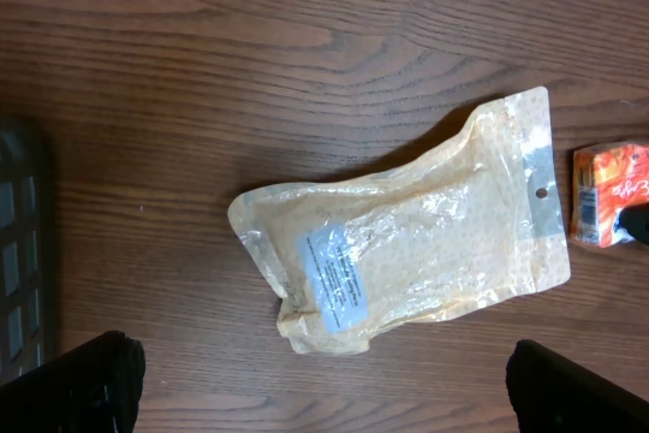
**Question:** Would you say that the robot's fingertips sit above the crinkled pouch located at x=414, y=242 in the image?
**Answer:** no

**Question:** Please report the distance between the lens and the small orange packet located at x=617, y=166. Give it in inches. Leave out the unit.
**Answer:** 11.1

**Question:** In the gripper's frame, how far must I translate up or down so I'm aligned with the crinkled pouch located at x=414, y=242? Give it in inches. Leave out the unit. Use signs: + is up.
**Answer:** -2.4

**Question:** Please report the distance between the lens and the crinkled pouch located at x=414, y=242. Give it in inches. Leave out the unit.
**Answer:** 10.5

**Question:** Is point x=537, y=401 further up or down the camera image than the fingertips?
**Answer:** down

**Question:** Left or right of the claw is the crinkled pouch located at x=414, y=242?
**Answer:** right

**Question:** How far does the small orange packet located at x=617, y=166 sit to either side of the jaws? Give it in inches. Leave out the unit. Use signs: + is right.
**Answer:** +8.5

